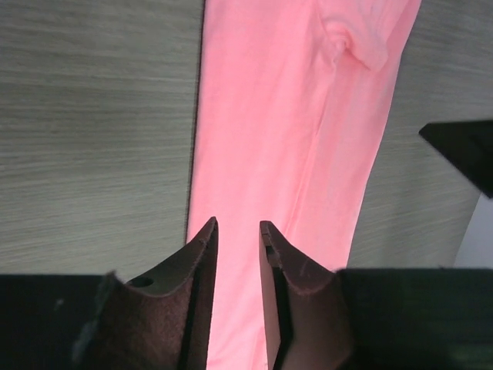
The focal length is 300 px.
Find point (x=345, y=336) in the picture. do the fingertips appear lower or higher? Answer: higher
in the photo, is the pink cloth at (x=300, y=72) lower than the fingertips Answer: no
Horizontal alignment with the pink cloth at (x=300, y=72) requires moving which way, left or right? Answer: right
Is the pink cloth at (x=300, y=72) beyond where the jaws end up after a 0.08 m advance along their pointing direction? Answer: yes
